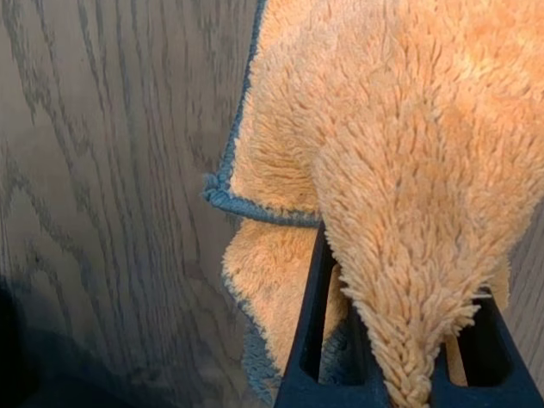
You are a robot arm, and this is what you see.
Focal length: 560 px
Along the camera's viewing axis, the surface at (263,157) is 0.126 m out.
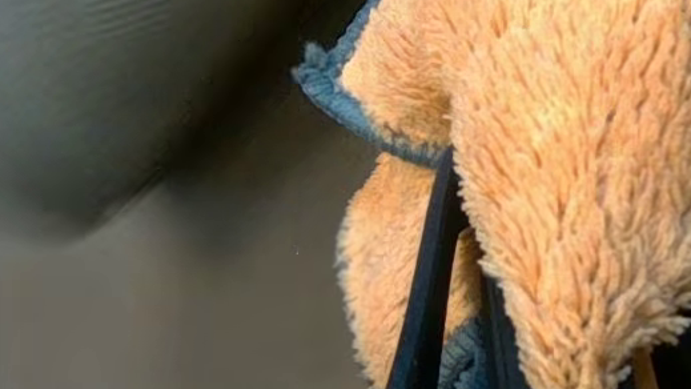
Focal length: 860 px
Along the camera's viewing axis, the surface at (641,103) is 0.083 m out.
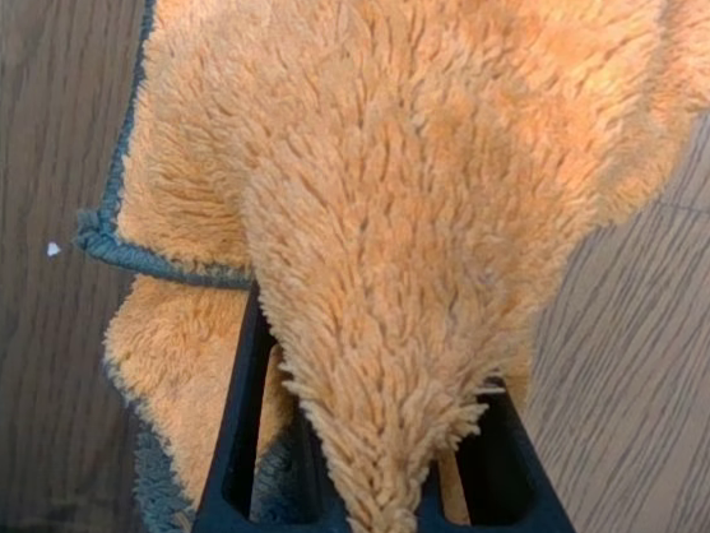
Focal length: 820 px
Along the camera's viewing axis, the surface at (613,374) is 0.439 m out.
